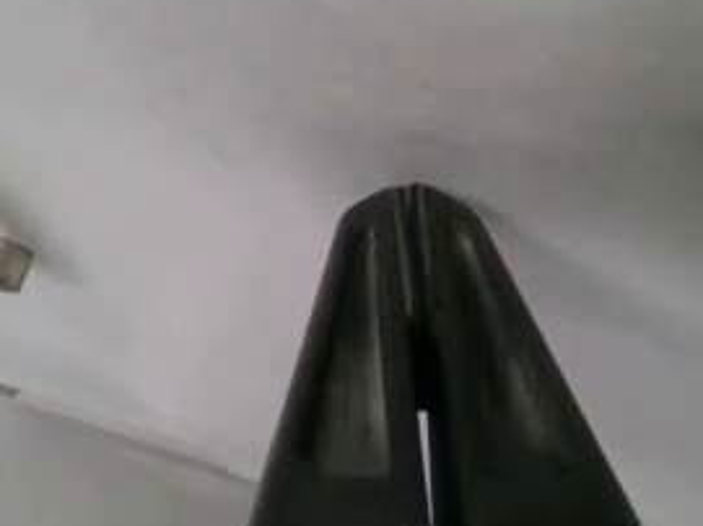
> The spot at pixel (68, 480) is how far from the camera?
around 87.5 cm
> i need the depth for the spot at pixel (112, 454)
around 88.2 cm
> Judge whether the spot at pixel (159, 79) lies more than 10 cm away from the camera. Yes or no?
yes
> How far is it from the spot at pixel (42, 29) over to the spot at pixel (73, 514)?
around 81.8 cm
